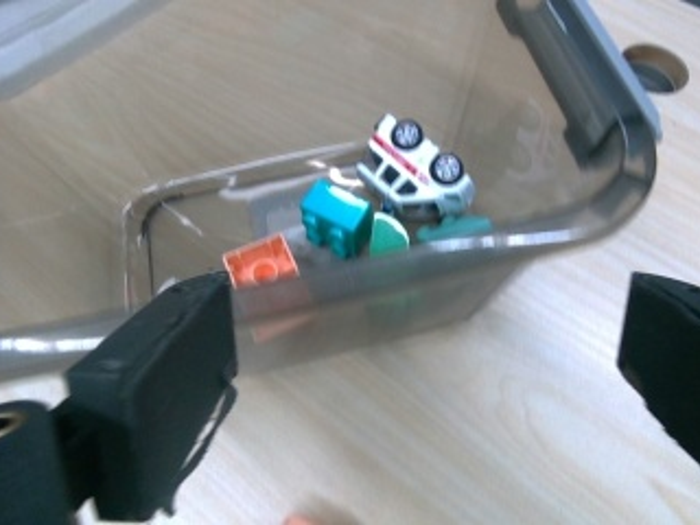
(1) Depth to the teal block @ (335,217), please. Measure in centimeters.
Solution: 24.2 centimeters
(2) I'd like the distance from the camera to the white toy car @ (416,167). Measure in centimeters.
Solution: 24.2 centimeters
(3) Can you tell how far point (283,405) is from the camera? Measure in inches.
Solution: 9.4 inches
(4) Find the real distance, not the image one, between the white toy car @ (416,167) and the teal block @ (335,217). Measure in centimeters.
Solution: 4.9 centimeters
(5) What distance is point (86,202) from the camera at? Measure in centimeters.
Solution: 29.5 centimeters
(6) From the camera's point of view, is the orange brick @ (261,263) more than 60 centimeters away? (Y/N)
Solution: N
